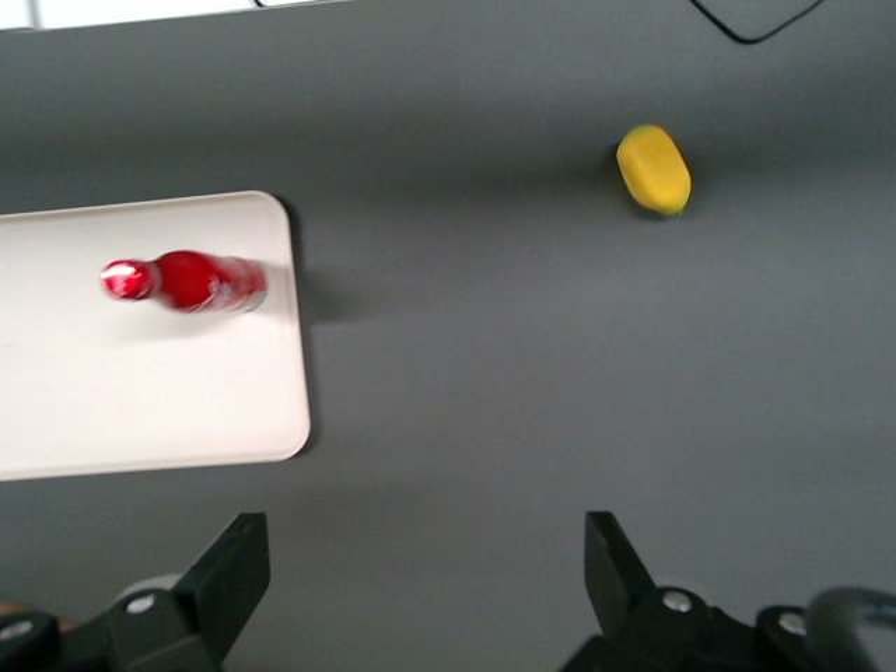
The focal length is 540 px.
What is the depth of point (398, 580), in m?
0.56
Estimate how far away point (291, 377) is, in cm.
54.3
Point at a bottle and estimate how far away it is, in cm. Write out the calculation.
Pixel: (191, 280)
Edge pixels: (184, 251), (184, 311)
Apparent size = 311 - 251 = 60 px
Actual size ≈ 4.6 cm
Depth = focal length * actual size / apparent size = 540 * 4.6 / 60 = 41.4 cm
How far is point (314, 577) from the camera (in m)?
0.56
